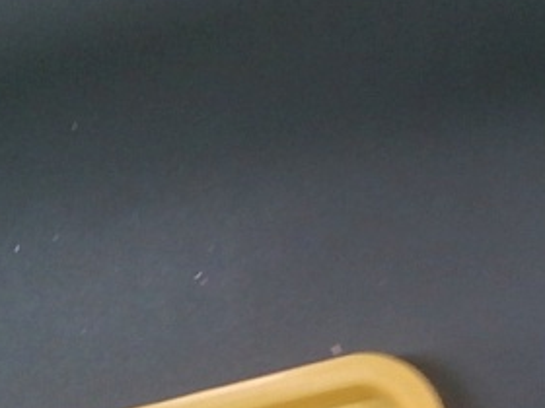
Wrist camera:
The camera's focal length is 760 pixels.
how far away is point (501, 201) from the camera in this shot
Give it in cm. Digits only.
35.9

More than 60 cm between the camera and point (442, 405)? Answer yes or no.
no

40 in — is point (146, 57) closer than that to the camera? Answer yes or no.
yes

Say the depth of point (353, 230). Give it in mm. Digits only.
376

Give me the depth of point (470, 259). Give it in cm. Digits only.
35.8

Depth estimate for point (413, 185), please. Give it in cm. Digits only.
37.2

